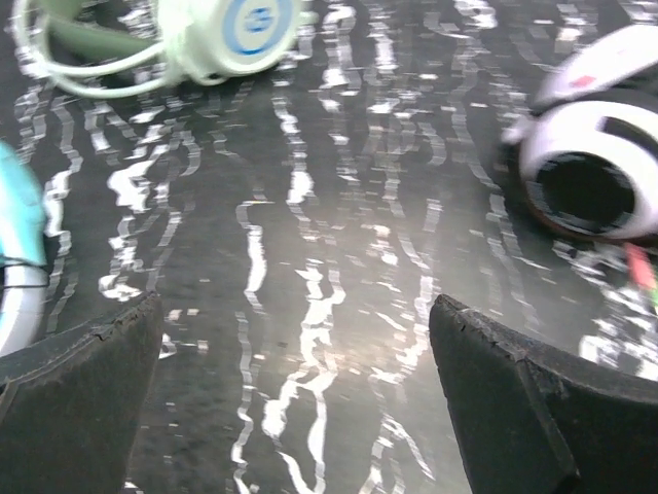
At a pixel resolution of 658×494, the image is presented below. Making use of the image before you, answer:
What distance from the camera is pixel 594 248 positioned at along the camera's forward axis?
13.11 inches

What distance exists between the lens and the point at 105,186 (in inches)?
12.44

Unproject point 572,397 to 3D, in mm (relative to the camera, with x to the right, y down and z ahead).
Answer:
(40, 25, 75)

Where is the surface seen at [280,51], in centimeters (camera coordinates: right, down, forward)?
(-3.9, -15.5, 35.2)

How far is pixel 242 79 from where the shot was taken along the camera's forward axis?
0.364 m

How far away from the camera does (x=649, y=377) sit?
0.300 m

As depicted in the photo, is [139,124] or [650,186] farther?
[139,124]

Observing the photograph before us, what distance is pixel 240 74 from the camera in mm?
345

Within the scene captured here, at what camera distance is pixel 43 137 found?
327mm

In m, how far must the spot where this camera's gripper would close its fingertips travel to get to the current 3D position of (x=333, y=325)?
0.149

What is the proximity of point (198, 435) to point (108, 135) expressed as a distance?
0.231 metres

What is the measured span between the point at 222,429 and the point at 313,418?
5.5 centimetres

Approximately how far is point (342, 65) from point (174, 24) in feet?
0.479

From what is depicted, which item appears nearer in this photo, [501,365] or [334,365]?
[501,365]

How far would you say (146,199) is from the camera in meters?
0.315

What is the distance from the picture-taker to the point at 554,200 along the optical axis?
0.999 ft

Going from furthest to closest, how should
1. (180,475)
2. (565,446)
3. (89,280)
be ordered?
(89,280) → (180,475) → (565,446)

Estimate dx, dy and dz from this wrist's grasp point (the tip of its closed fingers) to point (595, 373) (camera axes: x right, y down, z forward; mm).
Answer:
(62, 5, -62)

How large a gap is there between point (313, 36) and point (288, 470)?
1.122 feet

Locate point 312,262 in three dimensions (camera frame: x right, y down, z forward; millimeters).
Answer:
(-12, 11, 308)

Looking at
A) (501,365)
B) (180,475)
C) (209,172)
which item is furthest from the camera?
(209,172)

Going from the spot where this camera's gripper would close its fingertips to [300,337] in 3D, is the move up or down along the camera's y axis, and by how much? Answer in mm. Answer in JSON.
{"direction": "down", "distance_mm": 39}

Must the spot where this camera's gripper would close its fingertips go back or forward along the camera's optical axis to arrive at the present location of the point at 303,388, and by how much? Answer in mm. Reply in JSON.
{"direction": "forward", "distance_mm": 127}

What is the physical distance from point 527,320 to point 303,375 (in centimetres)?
15.6

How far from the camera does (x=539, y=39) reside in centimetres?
41.1

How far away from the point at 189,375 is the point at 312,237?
0.403ft

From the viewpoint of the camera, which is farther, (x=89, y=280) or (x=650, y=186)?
(x=89, y=280)
